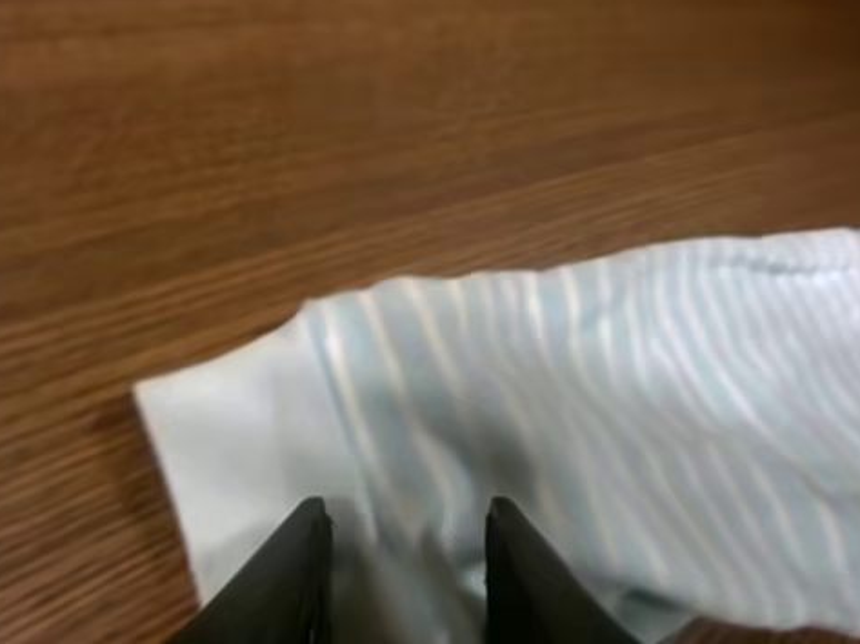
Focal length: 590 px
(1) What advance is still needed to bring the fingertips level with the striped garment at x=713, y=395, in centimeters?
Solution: 7 centimeters
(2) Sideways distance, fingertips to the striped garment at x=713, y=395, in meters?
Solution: right 0.08 meters
